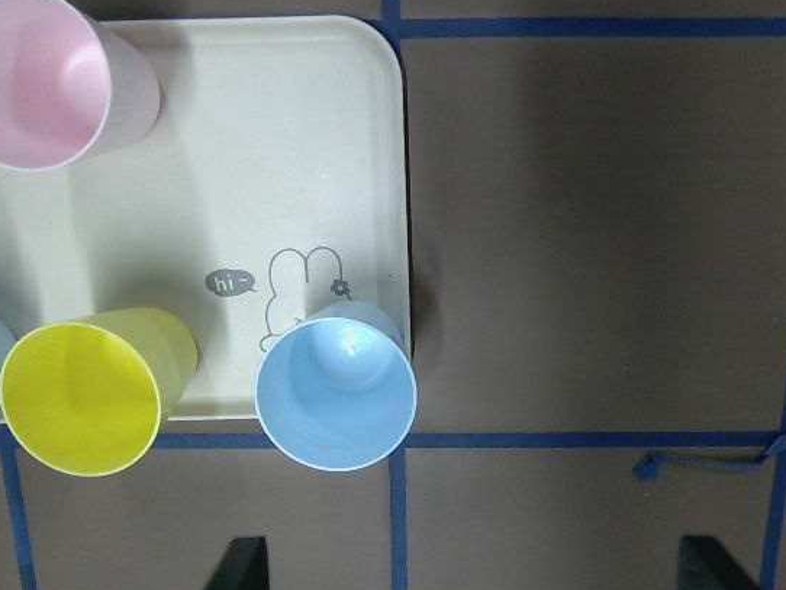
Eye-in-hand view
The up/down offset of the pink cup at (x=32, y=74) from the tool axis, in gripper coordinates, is 15.4 cm up.
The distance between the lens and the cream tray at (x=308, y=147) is 37.0 cm.
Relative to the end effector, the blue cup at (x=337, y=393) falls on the left.
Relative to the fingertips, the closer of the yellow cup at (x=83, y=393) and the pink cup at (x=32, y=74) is the yellow cup.
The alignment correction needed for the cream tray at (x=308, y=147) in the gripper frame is 8.0 cm to the left and 12.2 cm up.
